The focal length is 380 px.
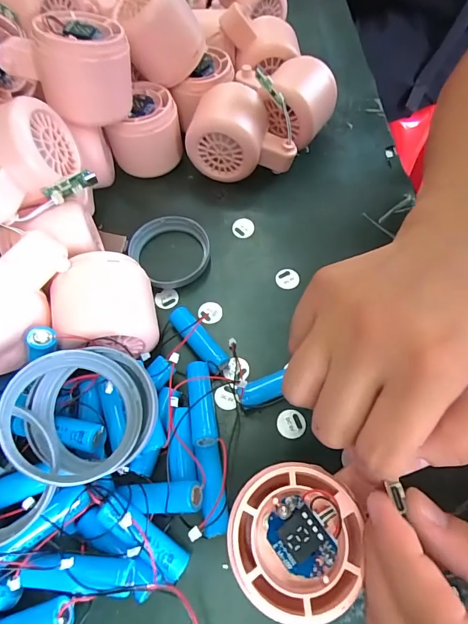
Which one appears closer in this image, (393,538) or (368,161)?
(393,538)

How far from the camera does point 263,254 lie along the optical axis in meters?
0.284

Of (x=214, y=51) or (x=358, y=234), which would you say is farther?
(x=214, y=51)

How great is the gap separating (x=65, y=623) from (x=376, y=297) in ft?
0.616

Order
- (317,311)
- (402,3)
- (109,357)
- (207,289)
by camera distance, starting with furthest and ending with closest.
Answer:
(402,3) → (207,289) → (109,357) → (317,311)

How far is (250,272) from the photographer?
278 mm

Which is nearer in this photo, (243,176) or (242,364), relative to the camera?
(242,364)

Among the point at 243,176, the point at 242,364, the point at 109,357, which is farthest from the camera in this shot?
the point at 243,176

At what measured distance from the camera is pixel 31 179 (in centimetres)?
22.3

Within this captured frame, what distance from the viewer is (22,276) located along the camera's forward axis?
0.210m

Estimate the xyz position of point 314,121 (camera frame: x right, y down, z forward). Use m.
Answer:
(0.065, -0.153, 0.305)

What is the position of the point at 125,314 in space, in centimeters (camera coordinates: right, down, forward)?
(-6.0, 0.1, 20.8)

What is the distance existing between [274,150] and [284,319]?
0.138 m

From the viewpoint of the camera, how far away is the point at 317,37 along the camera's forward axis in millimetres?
409

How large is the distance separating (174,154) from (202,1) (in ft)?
0.591

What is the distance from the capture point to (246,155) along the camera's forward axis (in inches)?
11.36

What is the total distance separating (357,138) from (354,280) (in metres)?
0.245

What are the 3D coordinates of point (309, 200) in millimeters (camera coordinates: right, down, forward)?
(60, -89, 302)

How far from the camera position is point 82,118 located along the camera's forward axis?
0.844ft

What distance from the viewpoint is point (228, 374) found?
242mm

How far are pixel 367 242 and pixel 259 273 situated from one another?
0.272ft

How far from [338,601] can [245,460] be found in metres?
0.083

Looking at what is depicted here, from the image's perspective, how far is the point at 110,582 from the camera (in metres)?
0.163
